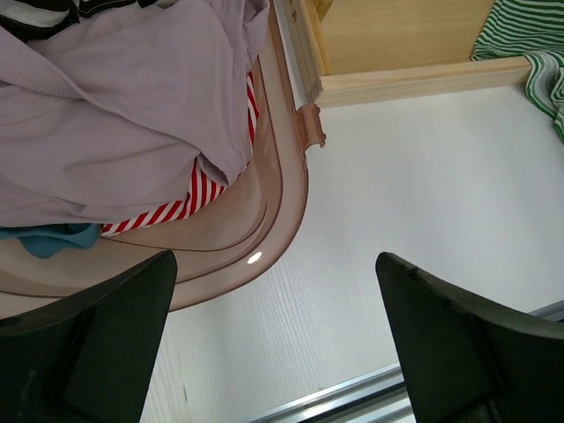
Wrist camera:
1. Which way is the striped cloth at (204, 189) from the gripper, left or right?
left
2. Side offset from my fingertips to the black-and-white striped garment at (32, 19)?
left: 196 millimeters
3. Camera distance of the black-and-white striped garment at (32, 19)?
267 millimeters
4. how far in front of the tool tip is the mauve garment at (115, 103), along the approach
143 millimeters
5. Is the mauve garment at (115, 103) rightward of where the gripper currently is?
no
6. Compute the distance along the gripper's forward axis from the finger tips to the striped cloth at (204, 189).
151 millimeters
